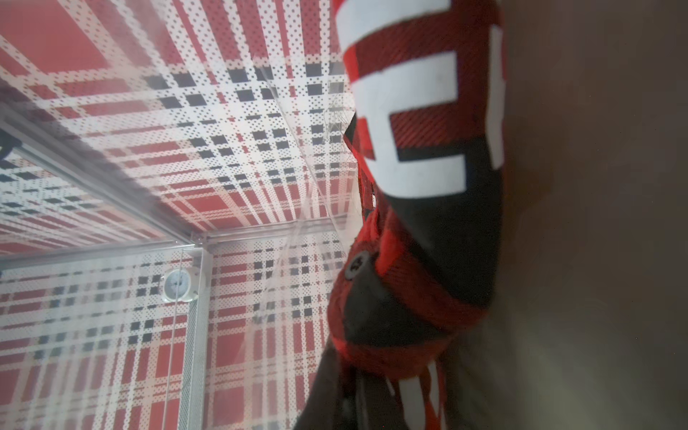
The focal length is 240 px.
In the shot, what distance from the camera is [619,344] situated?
65 mm

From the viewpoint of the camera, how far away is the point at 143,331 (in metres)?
0.61

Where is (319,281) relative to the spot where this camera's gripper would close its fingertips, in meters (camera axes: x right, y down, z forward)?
(-0.074, 0.139, 0.616)

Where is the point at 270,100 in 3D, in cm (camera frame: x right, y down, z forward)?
(-11.5, -16.0, 37.1)

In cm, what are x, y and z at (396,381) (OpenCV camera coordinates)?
(1.6, 4.9, 7.4)

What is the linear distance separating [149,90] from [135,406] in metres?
0.66

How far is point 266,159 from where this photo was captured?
0.48 meters

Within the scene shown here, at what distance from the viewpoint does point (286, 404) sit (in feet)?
1.97

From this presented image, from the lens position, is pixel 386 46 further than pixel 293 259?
No

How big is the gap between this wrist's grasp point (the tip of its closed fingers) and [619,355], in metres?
0.08

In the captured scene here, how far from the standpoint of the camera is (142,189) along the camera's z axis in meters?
0.49

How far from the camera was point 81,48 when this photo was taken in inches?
10.45

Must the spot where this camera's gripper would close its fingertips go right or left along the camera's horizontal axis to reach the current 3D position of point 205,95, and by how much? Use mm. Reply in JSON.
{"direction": "left", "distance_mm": 199}

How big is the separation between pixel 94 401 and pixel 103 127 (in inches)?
23.87

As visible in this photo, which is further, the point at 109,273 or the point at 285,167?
the point at 109,273

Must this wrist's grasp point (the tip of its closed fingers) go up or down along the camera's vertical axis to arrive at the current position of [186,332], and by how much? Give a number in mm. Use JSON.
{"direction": "down", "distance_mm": 241}

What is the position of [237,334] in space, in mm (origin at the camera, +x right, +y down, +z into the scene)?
(-288, 305, 644)

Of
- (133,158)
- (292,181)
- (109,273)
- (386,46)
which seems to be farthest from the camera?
(109,273)

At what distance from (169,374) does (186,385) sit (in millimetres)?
49

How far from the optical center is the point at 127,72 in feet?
0.97

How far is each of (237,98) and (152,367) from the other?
646mm

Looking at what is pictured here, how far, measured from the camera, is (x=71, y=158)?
1.246 feet

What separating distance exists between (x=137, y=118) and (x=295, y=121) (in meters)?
0.23

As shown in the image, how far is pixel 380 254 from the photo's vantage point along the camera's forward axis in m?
0.07

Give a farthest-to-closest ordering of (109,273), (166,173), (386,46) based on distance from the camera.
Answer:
(109,273) > (166,173) > (386,46)

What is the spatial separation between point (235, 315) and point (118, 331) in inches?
11.03

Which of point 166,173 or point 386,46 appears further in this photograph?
point 166,173
